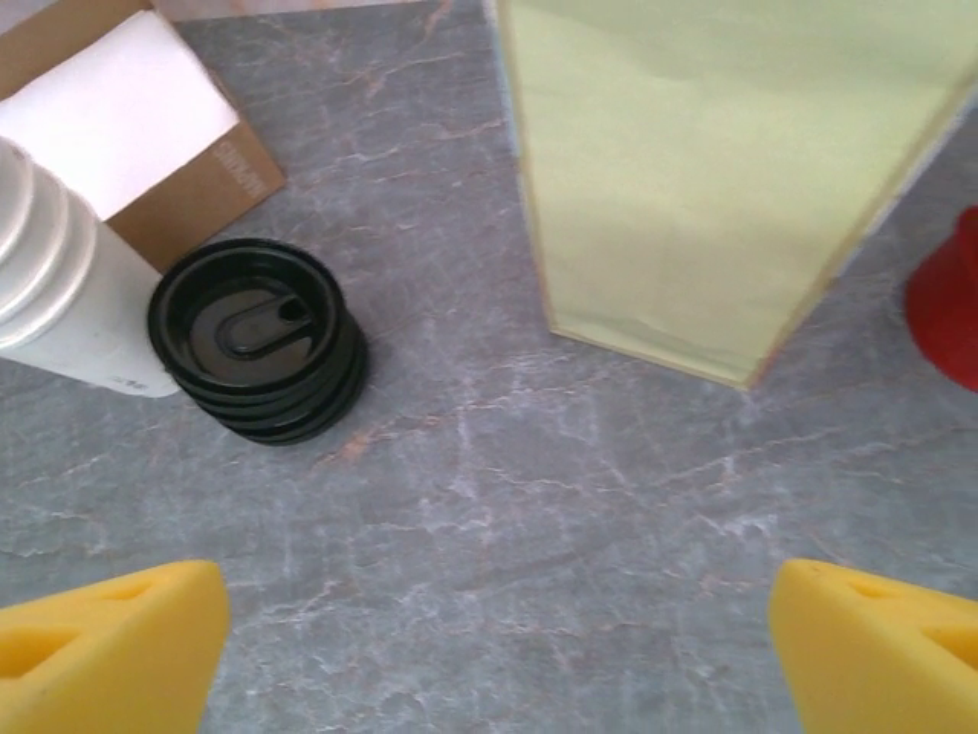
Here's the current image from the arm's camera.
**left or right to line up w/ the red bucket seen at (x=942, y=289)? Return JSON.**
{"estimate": "right"}

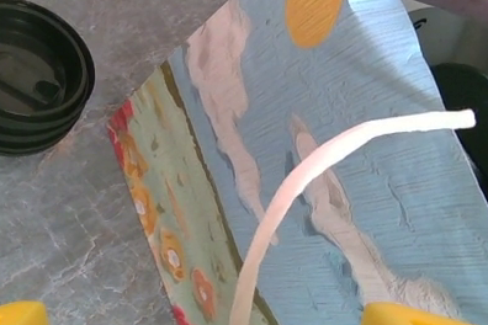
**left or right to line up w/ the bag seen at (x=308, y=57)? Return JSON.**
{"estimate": "right"}

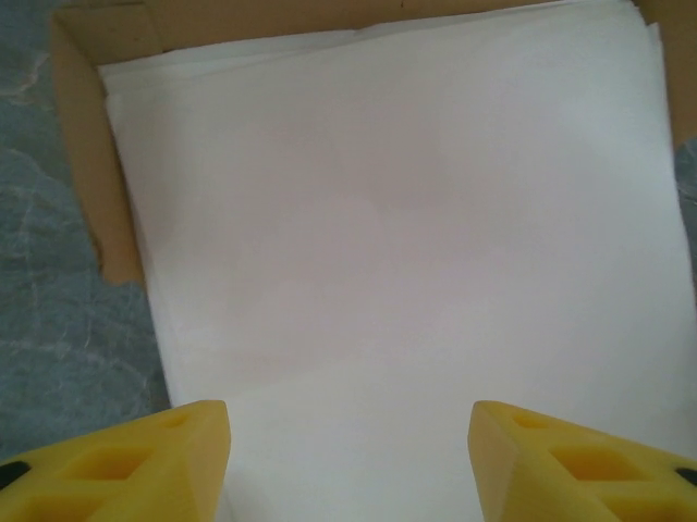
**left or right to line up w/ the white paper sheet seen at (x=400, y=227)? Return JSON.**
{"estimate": "right"}

